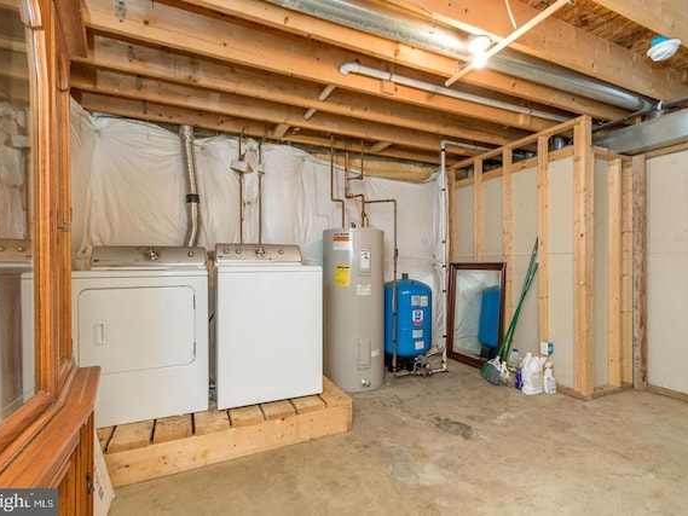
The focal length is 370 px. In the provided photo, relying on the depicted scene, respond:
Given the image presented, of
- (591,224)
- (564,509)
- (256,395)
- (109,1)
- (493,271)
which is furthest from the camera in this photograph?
(493,271)

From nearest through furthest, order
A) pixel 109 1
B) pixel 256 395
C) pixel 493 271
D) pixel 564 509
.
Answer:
pixel 564 509 → pixel 109 1 → pixel 256 395 → pixel 493 271

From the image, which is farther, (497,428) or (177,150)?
(177,150)

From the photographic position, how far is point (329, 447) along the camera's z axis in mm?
2286

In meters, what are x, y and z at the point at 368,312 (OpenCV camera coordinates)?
(0.23, 0.49, 3.31)

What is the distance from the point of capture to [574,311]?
3051 mm

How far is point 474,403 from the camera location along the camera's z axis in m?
2.95

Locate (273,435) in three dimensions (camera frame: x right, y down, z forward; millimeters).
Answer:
(-428, 1099, 2290)

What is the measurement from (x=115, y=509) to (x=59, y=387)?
0.93 m

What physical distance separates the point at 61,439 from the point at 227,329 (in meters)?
1.47

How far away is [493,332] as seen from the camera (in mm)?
3871

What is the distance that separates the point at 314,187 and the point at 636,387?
140 inches

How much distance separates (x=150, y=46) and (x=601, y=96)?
3191 mm

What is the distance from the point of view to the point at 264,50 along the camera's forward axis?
2303mm

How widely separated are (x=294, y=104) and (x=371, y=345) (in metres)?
2.13

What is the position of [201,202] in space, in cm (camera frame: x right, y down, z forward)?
(-129, -50, 340)

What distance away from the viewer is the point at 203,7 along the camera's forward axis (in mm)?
2020

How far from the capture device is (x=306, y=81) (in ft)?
9.38

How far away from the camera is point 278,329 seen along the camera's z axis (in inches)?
99.0

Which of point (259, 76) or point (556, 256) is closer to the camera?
point (259, 76)

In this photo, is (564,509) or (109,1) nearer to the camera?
(564,509)

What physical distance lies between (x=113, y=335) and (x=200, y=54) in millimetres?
1810

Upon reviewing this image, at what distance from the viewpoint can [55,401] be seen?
115cm
